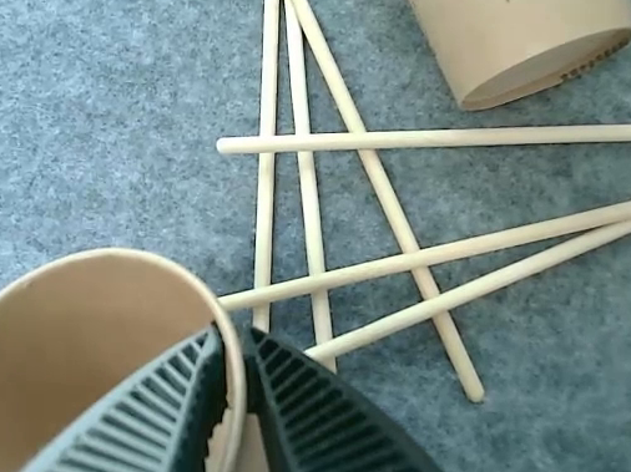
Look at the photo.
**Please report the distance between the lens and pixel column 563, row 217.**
~6.6 inches

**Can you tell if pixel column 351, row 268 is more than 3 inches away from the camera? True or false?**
true

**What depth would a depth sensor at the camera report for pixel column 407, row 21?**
~6.8 inches

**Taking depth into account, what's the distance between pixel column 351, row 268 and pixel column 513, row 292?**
~1.8 inches

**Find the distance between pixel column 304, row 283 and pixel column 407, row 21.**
~3.3 inches

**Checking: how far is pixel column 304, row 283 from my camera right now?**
~6.2 inches

